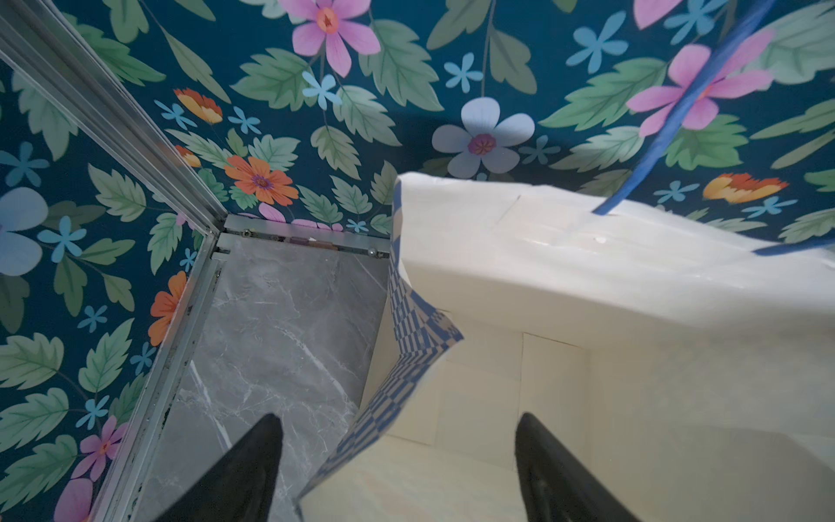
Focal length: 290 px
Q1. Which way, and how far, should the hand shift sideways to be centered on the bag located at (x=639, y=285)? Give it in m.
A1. Best guess: 0.158 m right.

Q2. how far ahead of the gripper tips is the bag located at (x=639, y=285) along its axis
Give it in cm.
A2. The bag located at (x=639, y=285): 10.0 cm.

